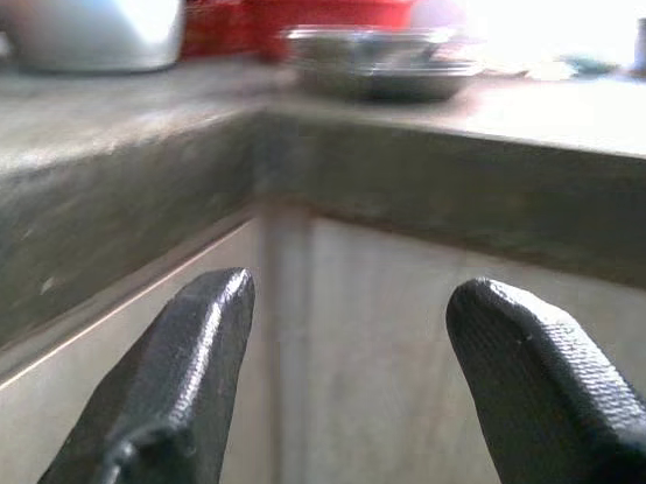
The spot at pixel [348, 341] vs the spot at pixel [366, 69], which is nearer the lens?
The spot at pixel [366, 69].
Is it the case that the spot at pixel [49, 268] lies farther from the camera than the spot at pixel [288, 91]? Write 1 for yes and 0 for no.
0
Along the viewing direction, how far away is the spot at pixel [309, 451]? [mm]
571 millimeters.
